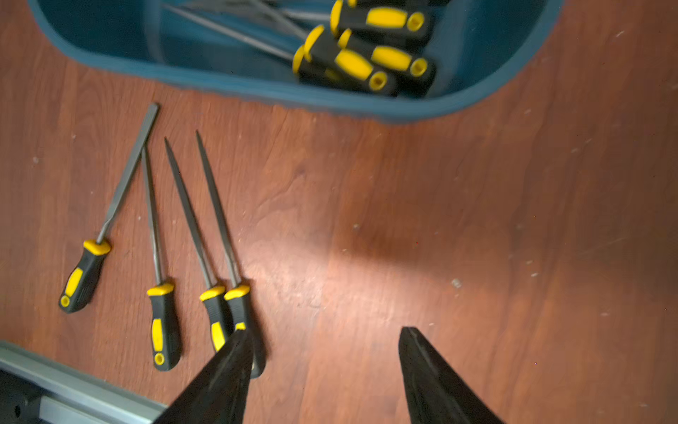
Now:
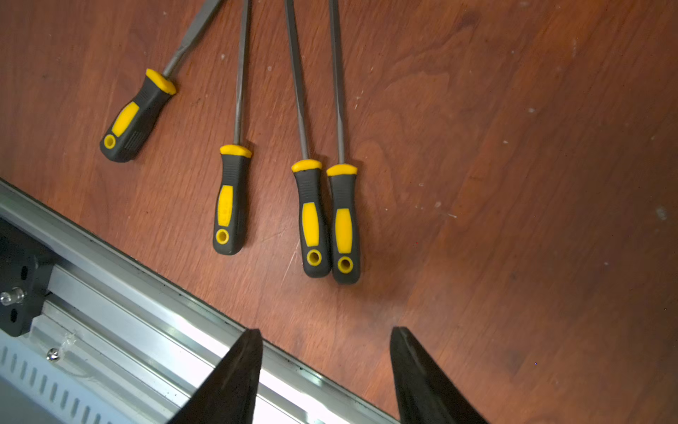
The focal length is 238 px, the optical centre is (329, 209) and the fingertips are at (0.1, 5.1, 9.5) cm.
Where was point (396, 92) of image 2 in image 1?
[264, 226]
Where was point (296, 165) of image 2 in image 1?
[203, 295]
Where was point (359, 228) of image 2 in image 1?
[260, 329]
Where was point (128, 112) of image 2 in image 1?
[75, 276]
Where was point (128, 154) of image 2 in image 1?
[82, 304]
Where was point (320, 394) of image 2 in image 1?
out of view
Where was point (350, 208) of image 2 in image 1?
[245, 321]
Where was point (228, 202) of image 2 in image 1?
[159, 332]
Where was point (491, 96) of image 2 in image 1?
[327, 220]
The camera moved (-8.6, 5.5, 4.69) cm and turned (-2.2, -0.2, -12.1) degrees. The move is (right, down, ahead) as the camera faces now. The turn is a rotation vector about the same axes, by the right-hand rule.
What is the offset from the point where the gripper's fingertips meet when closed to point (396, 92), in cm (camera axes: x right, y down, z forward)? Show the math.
In image 1: (264, 226)
Lens distortion: small
Corrected for the turn = (264, 226) rotated by (2.2, 0.2, 12.1) degrees = (264, 203)
Parallax in x = 264 - 396 = -132 px
Pixels from centre = 264 - 329 = -65 px
Depth = (focal length × move right - pixels from centre × move ahead) / parallax = (238 × (-8.6) - (-65) × 4.69) / (-132) = (-2046.8 - (-304.85)) / (-132) = -1741.95 / (-132) = 13.2 cm
Right of the camera ≈ 3.7 cm
Down from the camera ≈ -6.0 cm
From the fingertips = (right, down, depth) - fingertips = (3.7, -6.0, 13.2) - (0.1, 5.1, 9.5) = (3.6, -11.1, 3.7) cm
Between the fingers? no
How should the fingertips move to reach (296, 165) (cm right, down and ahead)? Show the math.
In image 1: (203, 295)
Lens distortion: small
Corrected for the turn = (203, 295) rotated by (2.2, 0.2, 12.1) degrees = (191, 257)
Parallax in x = 191 - 296 = -105 px
Pixels from centre = 191 - 329 = -138 px
Depth = (focal length × move right - pixels from centre × move ahead) / parallax = (238 × (-8.6) - (-138) × 4.69) / (-105) = (-2046.8 - (-647.22)) / (-105) = -1399.58 / (-105) = 13.3 cm
Right of the camera ≈ -1.9 cm
Down from the camera ≈ -2.3 cm
From the fingertips = (right, down, depth) - fingertips = (-1.9, -2.3, 13.3) - (0.1, 5.1, 9.5) = (-2.0, -7.4, 3.8) cm
Between the fingers? no
